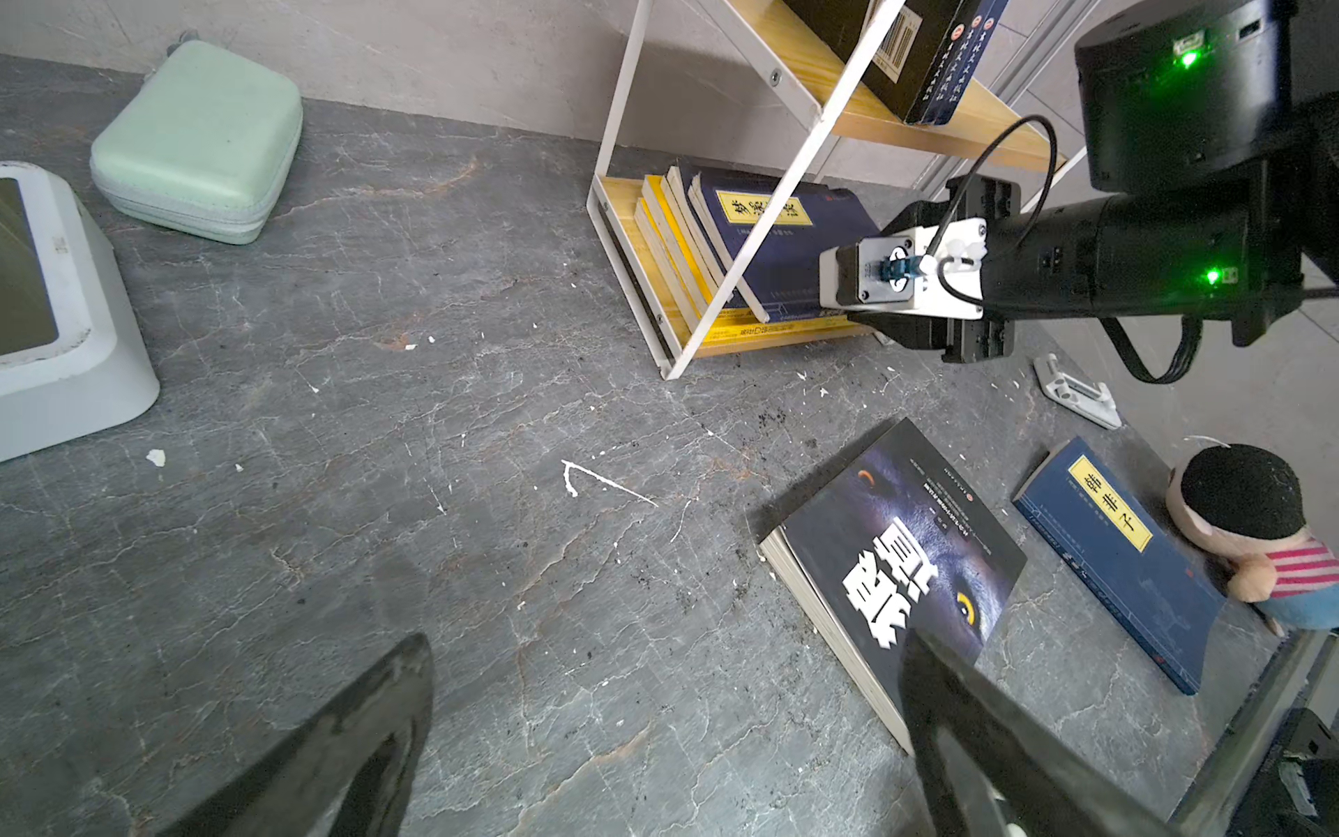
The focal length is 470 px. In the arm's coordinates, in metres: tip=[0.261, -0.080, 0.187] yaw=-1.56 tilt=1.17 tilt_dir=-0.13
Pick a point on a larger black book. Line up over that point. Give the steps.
Larger black book: pixel (895, 556)
Going straight down, the gripper lands at: (552, 751)
Offset right in the picture ≈ 0.227 m
Offset up in the picture ≈ 0.110 m
Picture right, in the arm's axes = (cos(yaw), sin(yaw)) = (cos(-1.56), sin(-1.56)) = (0.011, -1.000)
Picture up, in the arm's axes = (-sin(yaw), cos(yaw)) = (1.000, 0.011)
Move = offset right × picture right + offset up × picture up = 0.227 × (0.011, -1.000) + 0.110 × (1.000, 0.011) = (0.112, -0.226) m
Target = tip + move = (0.261, -0.080) + (0.112, -0.226) = (0.373, -0.306) m
Length of the move = √(0.112² + (-0.226)²) = 0.252 m
Lined up to begin with (within 0.02 m)? 0.252 ≥ 0.02, so no
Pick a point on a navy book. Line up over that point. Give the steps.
Navy book: pixel (825, 219)
Going straight down, the gripper lands at: (552, 751)
Offset right in the picture ≈ 0.175 m
Offset up in the picture ≈ 0.356 m
Picture right, in the arm's axes = (cos(yaw), sin(yaw)) = (cos(-1.56), sin(-1.56)) = (0.011, -1.000)
Picture up, in the arm's axes = (-sin(yaw), cos(yaw)) = (1.000, 0.011)
Move = offset right × picture right + offset up × picture up = 0.175 × (0.011, -1.000) + 0.356 × (1.000, 0.011) = (0.358, -0.171) m
Target = tip + move = (0.261, -0.080) + (0.358, -0.171) = (0.619, -0.251) m
Length of the move = √(0.358² + (-0.171)²) = 0.397 m
Lined up to begin with (within 0.02 m)? 0.397 ≥ 0.02, so no
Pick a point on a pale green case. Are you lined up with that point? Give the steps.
Pale green case: pixel (192, 155)
Going straight down, the gripper lands at: (552, 751)
Offset right in the picture ≈ -0.263 m
Offset up in the picture ≈ 0.269 m
Picture right, in the arm's axes = (cos(yaw), sin(yaw)) = (cos(-1.56), sin(-1.56)) = (0.011, -1.000)
Picture up, in the arm's axes = (-sin(yaw), cos(yaw)) = (1.000, 0.011)
Move = offset right × picture right + offset up × picture up = -0.263 × (0.011, -1.000) + 0.269 × (1.000, 0.011) = (0.266, 0.266) m
Target = tip + move = (0.261, -0.080) + (0.266, 0.266) = (0.527, 0.186) m
Length of the move = √(0.266² + 0.266²) = 0.376 m
Lined up (within 0.02 m)? 0.376 ≥ 0.02, so no
